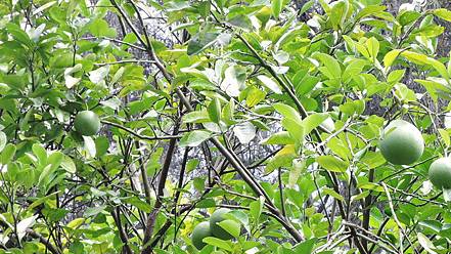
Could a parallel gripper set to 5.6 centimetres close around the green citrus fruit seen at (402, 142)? no
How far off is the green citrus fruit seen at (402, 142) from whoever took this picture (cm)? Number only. 221
